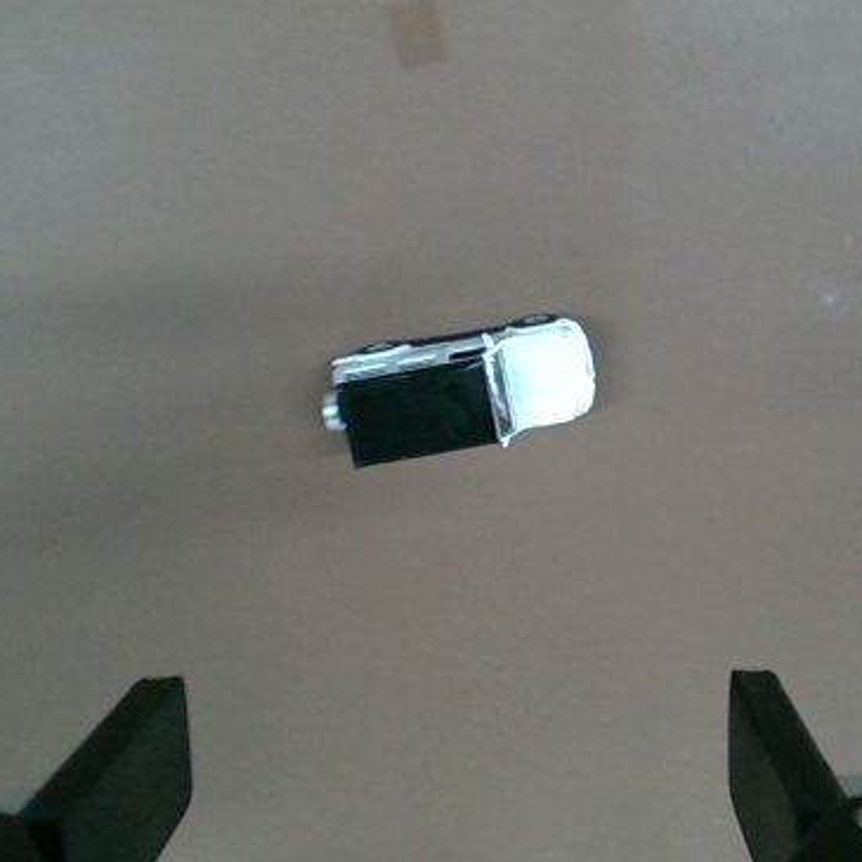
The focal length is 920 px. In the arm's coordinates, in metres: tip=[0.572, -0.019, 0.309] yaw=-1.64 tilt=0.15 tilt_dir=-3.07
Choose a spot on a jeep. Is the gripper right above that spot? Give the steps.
Jeep: at (464, 390)
Going straight down, the gripper lands at: (486, 336)
Offset right in the image ≈ -0.011 m
Offset up in the image ≈ -0.022 m
Image right, in the arm's axes = (cos(yaw), sin(yaw)) = (cos(-1.64), sin(-1.64)) = (-0.069, -0.998)
Image up, in the arm's axes = (-sin(yaw), cos(yaw)) = (0.998, -0.069)
Move = offset right × image right + offset up × image up = -0.011 × (-0.069, -0.998) + (-0.022) × (0.998, -0.069) = (-0.021, 0.012) m
Goal = tip + move = (0.572, -0.019) + (-0.021, 0.012) = (0.551, -0.007) m
Distance to move = √((-0.021)² + 0.012²) = 0.024 m
Lined up (within 0.02 m)? 0.024 ≥ 0.02, so no
